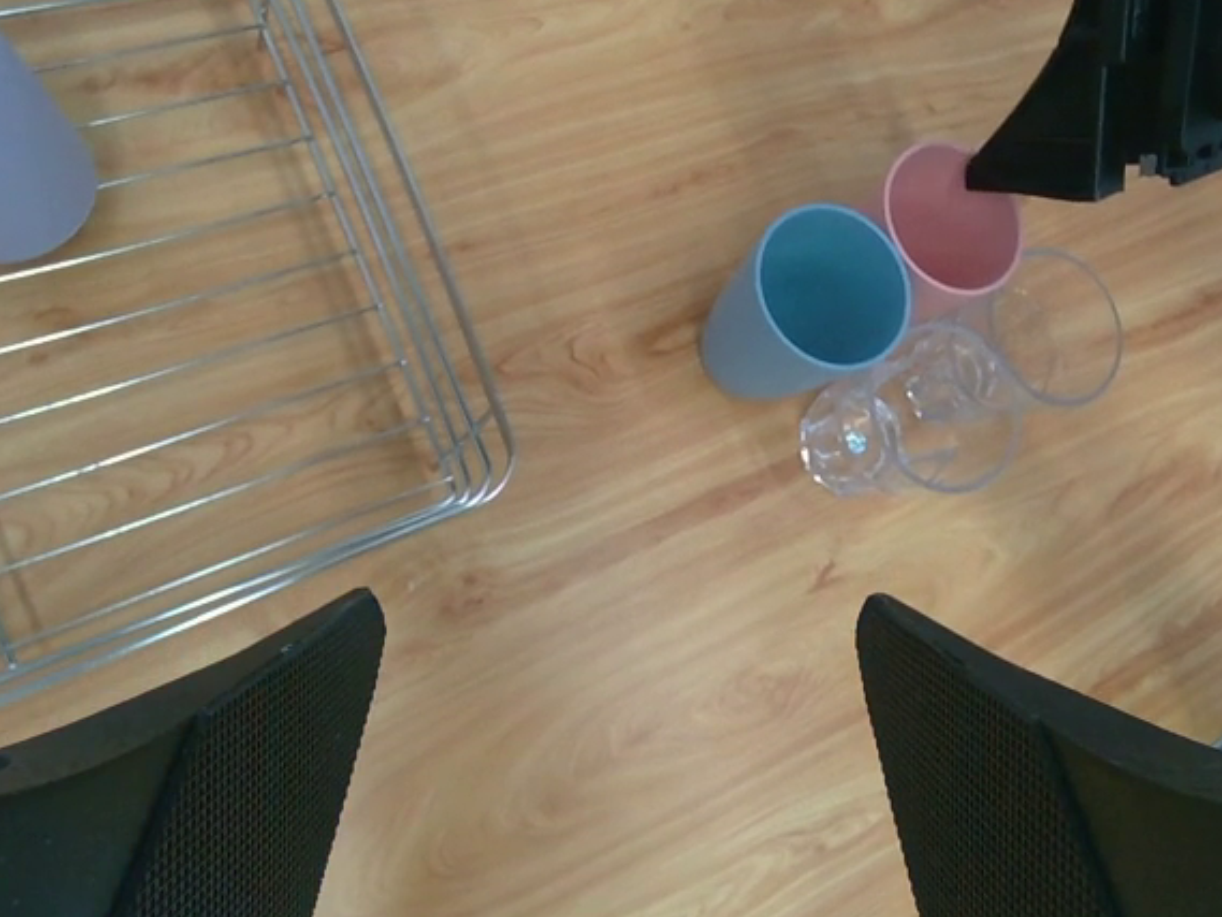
Q: Give your best guess for how wide the blue cup at x=812, y=310 is.
a. 0.03 metres
b. 0.02 metres
c. 0.08 metres
d. 0.05 metres
A: c.
Q: Compute the depth of the dish rack in camera coordinates.
a. 0.39 metres
b. 0.19 metres
A: a.
